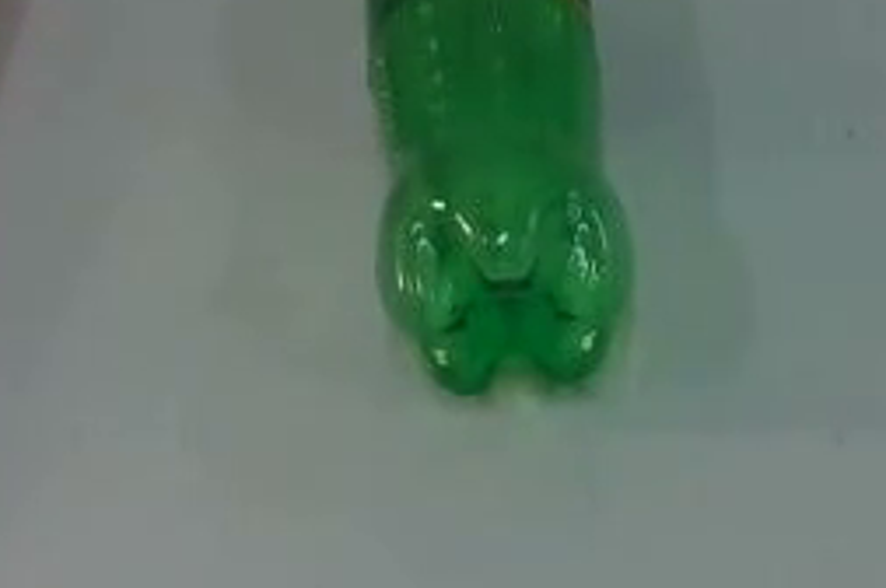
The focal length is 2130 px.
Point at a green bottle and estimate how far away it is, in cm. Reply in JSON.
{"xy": [502, 222], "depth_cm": 49.9}
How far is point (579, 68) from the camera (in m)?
0.54
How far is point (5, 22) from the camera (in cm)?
62.8
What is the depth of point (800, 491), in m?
0.50
